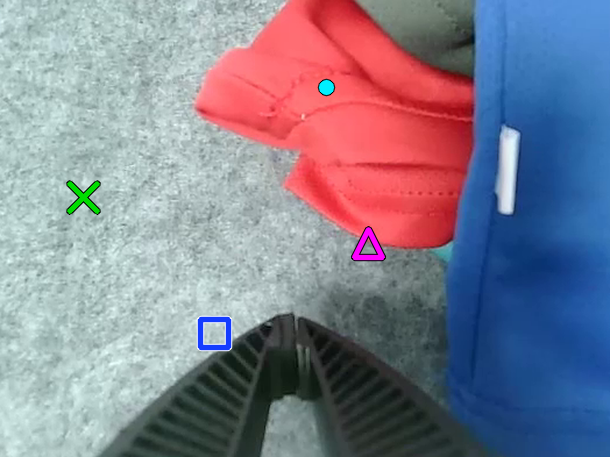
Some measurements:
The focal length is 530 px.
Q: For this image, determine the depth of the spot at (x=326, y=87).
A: 137 millimetres
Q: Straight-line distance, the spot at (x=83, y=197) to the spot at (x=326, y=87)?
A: 87 millimetres
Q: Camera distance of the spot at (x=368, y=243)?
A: 163 millimetres
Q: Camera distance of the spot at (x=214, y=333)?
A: 160 millimetres
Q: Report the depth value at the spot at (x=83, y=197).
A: 171 millimetres
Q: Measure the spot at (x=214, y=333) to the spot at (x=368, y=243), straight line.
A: 54 millimetres
